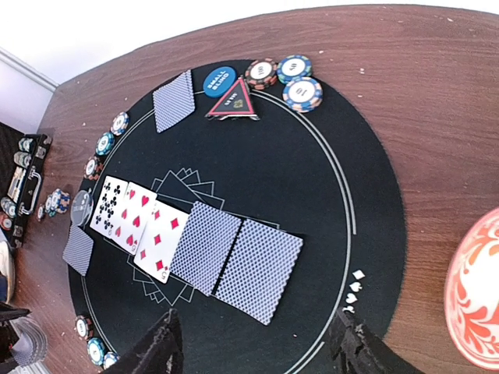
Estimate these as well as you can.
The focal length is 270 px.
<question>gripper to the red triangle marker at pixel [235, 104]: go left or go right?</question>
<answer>Left.</answer>
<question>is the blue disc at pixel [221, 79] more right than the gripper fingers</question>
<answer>Nope.</answer>
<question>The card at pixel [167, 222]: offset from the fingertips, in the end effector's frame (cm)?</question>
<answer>10.2 centimeters left / 7.0 centimeters down / 18.9 centimeters forward.</answer>
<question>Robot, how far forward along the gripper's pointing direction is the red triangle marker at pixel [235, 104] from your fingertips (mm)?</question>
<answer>244 millimeters.</answer>
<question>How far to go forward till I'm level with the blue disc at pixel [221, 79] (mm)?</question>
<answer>291 millimeters.</answer>
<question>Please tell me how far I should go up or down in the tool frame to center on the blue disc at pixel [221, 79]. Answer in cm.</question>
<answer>8.2 centimeters up.</answer>
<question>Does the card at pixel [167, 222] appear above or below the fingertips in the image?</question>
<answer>Above.</answer>
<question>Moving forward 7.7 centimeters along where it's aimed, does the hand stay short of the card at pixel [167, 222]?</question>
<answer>Yep.</answer>
